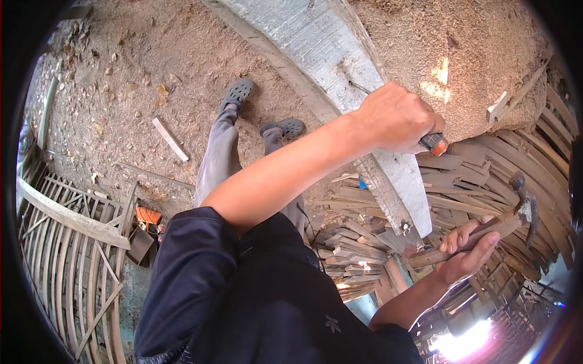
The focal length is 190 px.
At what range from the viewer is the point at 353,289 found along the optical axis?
3274 millimetres

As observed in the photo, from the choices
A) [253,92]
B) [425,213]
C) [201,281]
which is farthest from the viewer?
[253,92]

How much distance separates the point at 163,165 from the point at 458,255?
5.058 ft

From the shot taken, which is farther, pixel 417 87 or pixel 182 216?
pixel 417 87

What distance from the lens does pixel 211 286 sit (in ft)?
0.50

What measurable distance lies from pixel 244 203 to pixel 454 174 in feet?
6.01

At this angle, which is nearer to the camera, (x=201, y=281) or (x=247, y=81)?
(x=201, y=281)

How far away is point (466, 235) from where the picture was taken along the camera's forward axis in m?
0.17

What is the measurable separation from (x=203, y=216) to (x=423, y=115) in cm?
27.9

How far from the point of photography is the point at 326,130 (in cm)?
22.6

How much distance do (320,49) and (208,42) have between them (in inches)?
33.53

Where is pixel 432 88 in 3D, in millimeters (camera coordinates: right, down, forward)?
(429, -299, 429)

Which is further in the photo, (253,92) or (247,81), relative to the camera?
(253,92)

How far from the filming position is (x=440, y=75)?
377 millimetres

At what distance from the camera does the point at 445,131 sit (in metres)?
0.62

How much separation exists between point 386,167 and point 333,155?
0.26m

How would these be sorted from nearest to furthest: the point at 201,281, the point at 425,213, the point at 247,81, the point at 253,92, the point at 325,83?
the point at 201,281, the point at 325,83, the point at 425,213, the point at 247,81, the point at 253,92

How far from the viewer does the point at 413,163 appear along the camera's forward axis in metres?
0.43

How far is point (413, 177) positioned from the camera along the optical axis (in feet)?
1.54

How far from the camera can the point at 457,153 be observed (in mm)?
1101

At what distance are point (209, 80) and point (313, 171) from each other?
968mm

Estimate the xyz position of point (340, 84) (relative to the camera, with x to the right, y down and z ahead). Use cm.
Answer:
(6.5, -14.9, 25.5)

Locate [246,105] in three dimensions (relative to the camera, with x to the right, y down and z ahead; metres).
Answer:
(-0.316, -0.465, 1.037)
